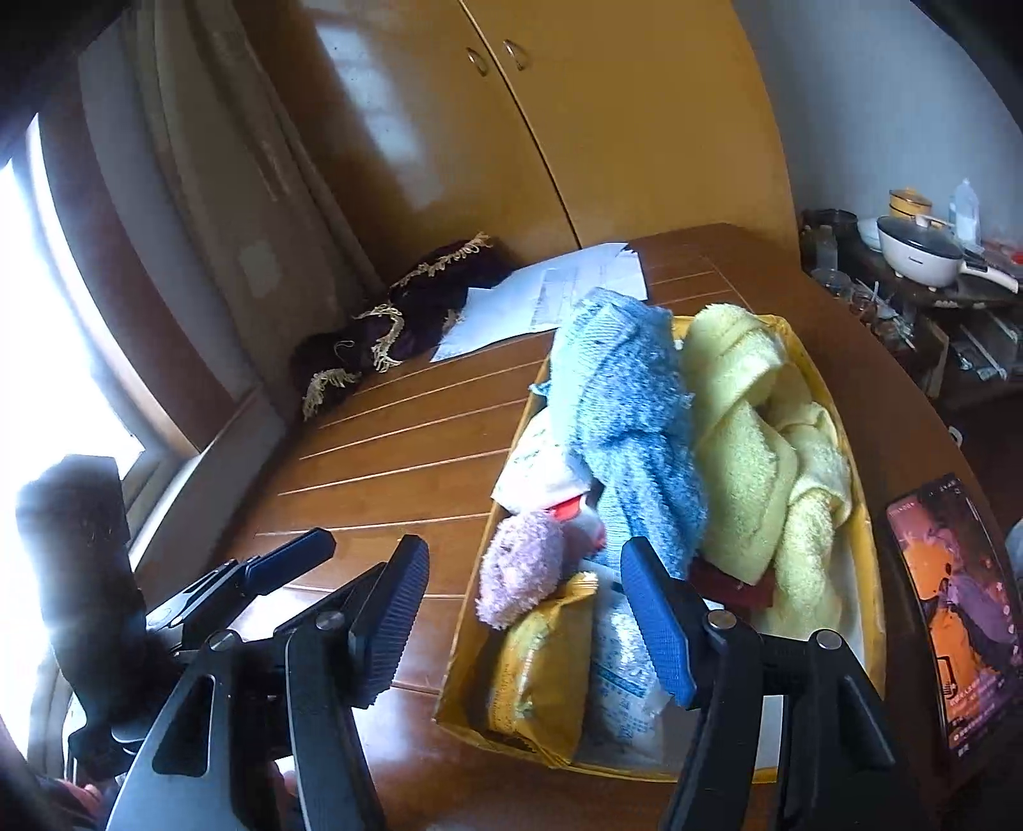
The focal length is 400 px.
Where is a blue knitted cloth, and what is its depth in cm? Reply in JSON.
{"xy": [616, 396], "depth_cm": 14.5}
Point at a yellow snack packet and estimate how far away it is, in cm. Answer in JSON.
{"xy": [541, 673], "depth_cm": 13.1}
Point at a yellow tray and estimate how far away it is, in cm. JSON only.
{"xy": [460, 714], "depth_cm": 14.9}
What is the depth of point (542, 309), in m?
0.487
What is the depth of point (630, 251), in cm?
54.3
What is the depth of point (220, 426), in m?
0.459
